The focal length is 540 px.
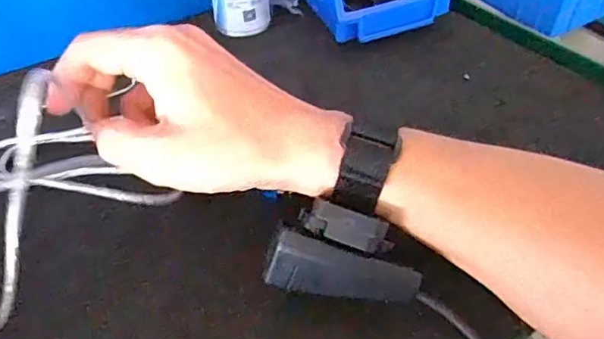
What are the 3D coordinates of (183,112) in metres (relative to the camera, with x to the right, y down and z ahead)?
(-0.057, -0.027, 0.251)

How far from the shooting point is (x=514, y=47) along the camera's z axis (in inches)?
17.62

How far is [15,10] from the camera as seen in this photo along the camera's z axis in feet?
1.592

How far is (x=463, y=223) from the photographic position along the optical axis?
0.832 ft

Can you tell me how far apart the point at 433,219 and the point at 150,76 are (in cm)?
14.7

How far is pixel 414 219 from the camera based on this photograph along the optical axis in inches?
10.17

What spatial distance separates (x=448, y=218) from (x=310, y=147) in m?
0.070

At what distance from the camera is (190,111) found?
9.81 inches

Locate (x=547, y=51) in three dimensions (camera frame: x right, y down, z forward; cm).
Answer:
(18.7, -9.2, 42.8)

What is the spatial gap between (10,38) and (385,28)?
1.138 ft

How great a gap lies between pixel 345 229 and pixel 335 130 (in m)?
0.046

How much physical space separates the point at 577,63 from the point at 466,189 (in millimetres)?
221

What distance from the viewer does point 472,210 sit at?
250mm

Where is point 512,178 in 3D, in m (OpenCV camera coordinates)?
(0.098, 0.003, 0.264)

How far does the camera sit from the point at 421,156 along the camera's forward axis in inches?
10.10

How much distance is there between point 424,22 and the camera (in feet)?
1.473

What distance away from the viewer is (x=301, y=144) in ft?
0.835
